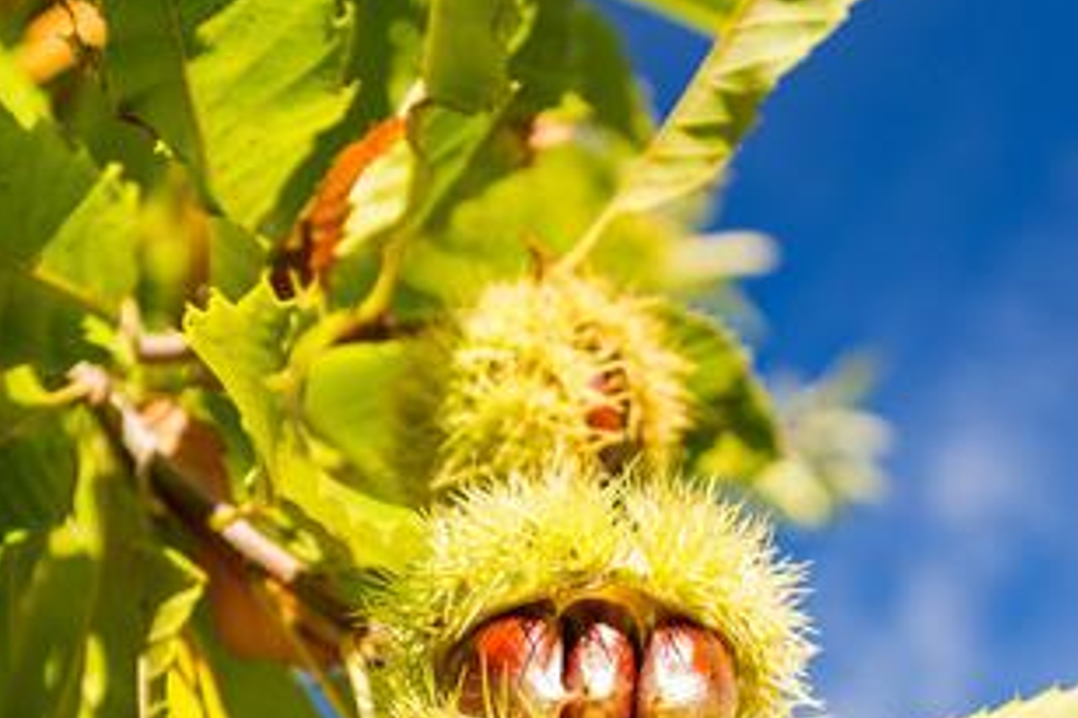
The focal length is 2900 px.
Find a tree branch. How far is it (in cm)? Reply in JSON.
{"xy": [201, 502], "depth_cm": 57.6}
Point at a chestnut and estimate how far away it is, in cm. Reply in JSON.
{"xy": [600, 681], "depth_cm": 50.8}
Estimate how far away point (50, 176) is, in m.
0.512
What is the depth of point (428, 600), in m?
0.513
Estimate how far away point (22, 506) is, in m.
0.547
